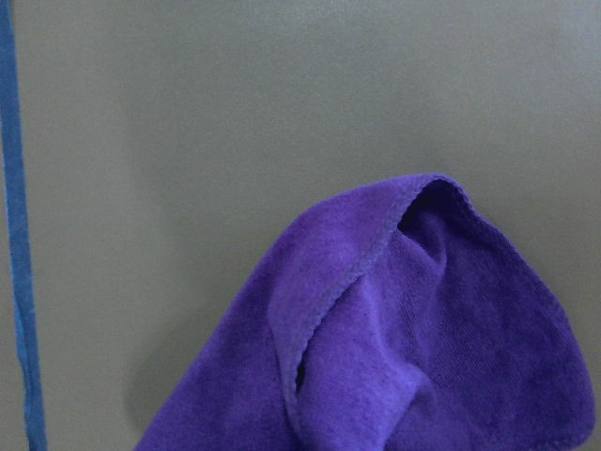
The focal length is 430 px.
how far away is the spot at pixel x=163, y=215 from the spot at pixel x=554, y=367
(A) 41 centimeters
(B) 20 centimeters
B
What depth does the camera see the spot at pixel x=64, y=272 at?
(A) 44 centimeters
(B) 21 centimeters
B
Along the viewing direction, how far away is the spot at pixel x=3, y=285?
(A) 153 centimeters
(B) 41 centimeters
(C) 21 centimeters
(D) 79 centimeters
C
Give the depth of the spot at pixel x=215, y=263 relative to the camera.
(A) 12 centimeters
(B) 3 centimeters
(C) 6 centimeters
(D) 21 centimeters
D
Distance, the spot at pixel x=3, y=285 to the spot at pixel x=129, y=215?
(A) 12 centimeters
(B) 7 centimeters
B
